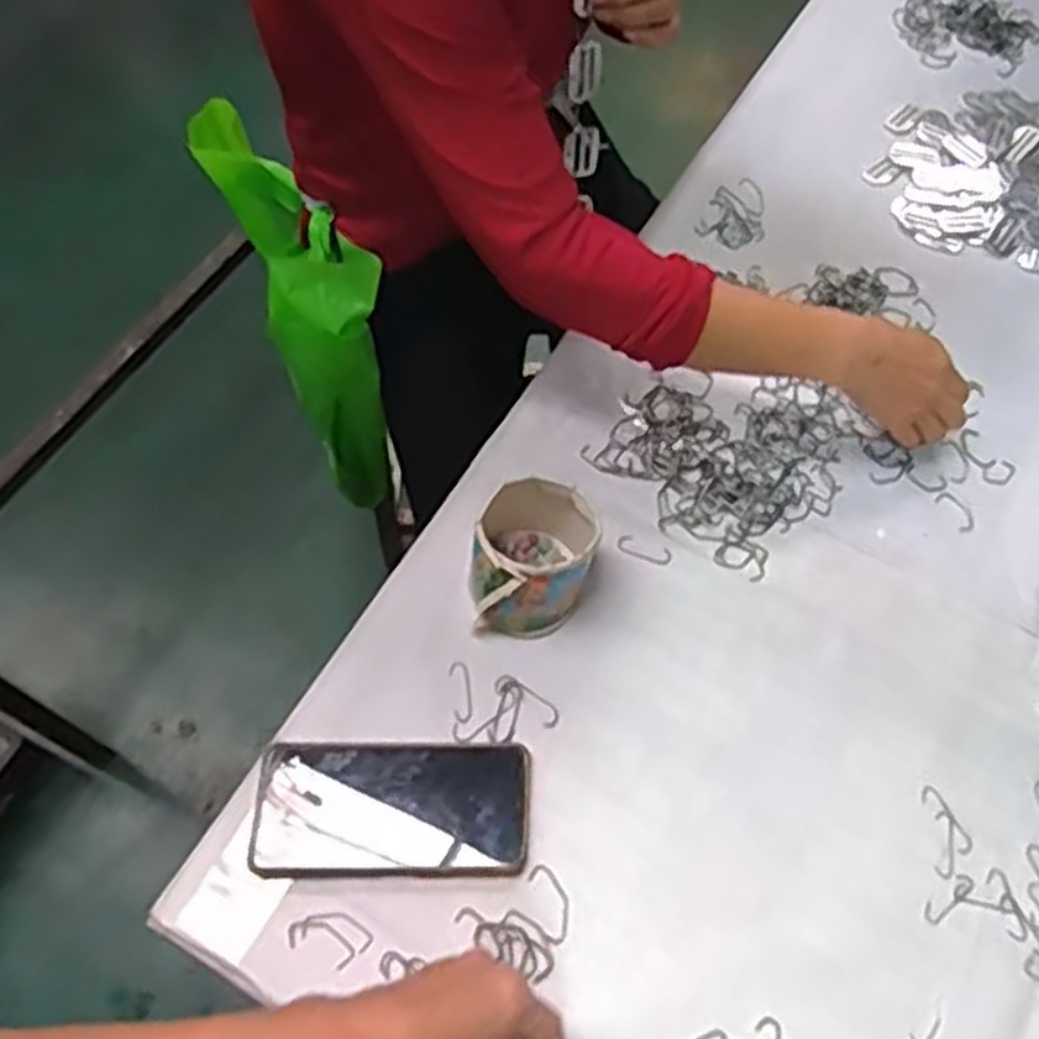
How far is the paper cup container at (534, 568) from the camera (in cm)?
66.3
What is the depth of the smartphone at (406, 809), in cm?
61.1
